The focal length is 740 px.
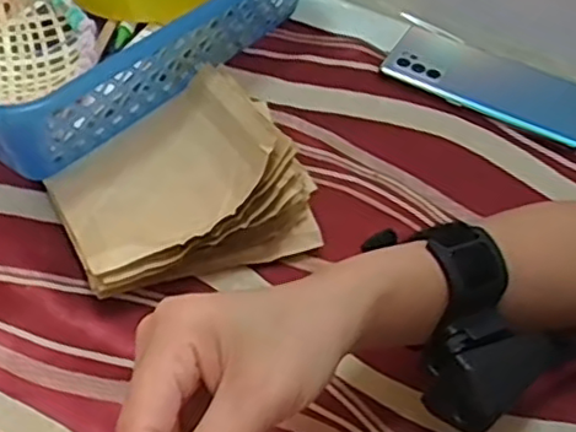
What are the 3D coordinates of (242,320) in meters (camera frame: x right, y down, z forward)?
(-0.016, 0.038, 0.268)

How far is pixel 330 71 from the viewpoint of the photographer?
1.903 ft

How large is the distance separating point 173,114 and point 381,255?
0.241 meters

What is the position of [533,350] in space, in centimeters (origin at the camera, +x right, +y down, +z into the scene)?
(11.7, 6.4, 35.5)

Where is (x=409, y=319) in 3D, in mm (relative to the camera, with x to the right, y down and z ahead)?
(55, 47, 333)

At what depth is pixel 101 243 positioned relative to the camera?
40.6 cm

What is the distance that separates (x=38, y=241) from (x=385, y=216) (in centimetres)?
21.8

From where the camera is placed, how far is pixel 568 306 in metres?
0.391

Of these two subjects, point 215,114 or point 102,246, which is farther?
point 215,114

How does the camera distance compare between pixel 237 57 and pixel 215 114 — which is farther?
pixel 237 57

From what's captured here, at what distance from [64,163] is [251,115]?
0.426 feet

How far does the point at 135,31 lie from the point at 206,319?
37.0 cm

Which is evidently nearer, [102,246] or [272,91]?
[102,246]

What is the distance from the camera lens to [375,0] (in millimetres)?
632

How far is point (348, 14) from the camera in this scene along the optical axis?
25.30 inches

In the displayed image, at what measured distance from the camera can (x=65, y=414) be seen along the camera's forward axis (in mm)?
392

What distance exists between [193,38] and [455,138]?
200mm

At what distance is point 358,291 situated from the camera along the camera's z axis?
30.6 centimetres

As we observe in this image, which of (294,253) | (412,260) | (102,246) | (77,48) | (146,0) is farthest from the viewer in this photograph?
(146,0)

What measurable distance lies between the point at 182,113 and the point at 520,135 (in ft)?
0.801

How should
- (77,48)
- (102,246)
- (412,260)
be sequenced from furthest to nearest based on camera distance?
(77,48) → (102,246) → (412,260)

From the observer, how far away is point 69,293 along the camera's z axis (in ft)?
1.400

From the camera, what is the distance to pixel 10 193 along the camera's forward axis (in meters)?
0.476
